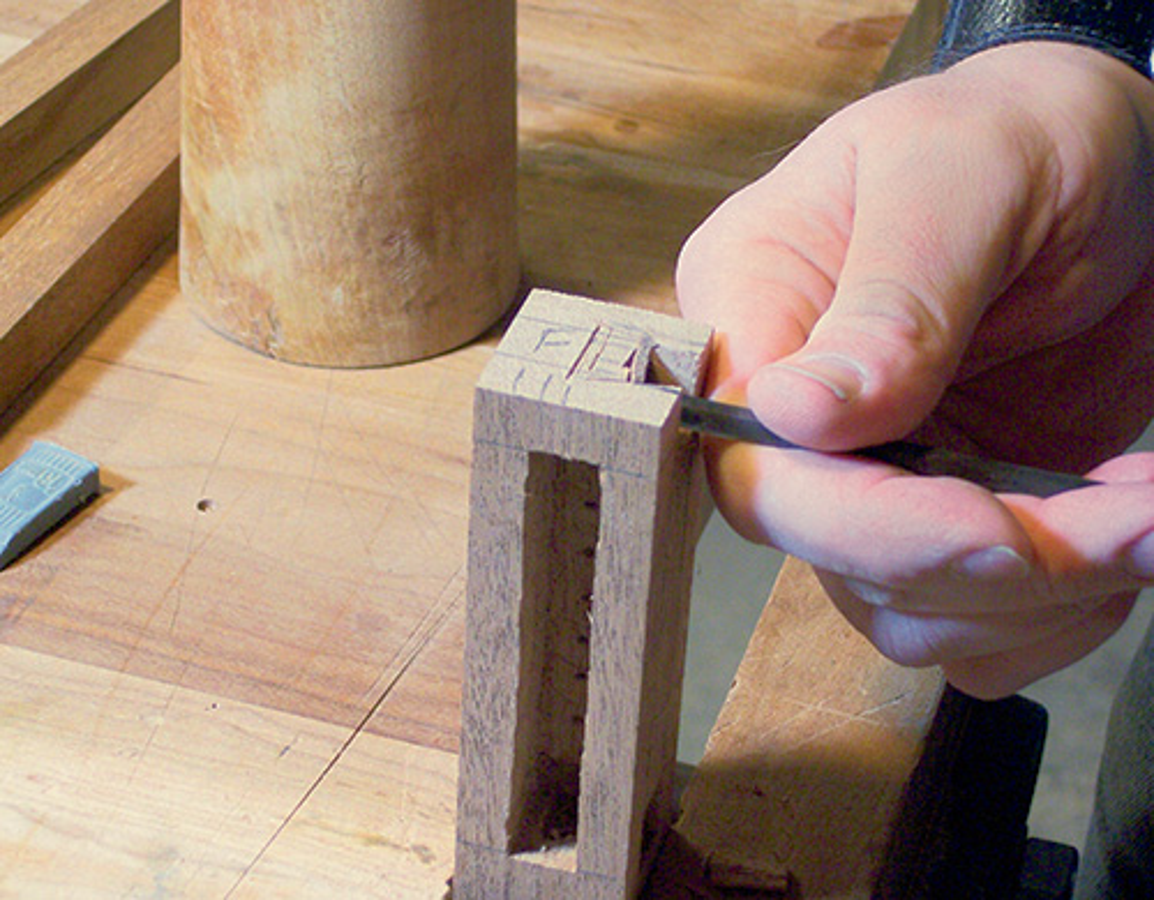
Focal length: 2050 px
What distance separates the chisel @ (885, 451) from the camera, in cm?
35.7
